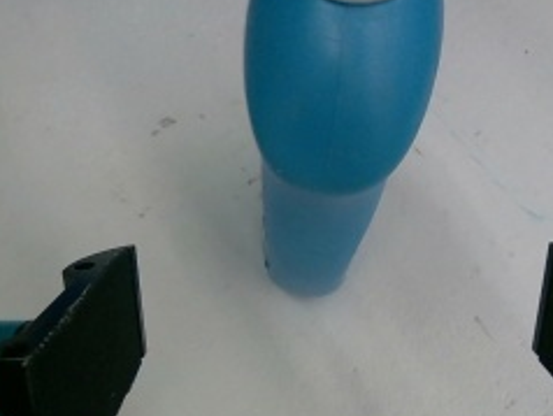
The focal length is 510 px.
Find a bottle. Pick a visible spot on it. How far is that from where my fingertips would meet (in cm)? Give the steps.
Where the fingertips would meet: pixel (325, 270), depth ~ 11.2 cm
Bottle: pixel (340, 126), depth ~ 13.2 cm
Forward = object depth - fingertip depth = 13.2 - 11.2 = 2.0 cm
Right of the fingertips ~ 0.6 cm
Down from the fingertips ~ -3.6 cm
Distance = sqrt(forward**2 + right**2 + down**2) = sqrt(2.0**2 + 0.6**2 + (-3.6)**2) = 4.2 cm
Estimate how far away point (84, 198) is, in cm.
28.9
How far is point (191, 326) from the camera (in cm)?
26.6
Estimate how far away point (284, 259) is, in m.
0.23
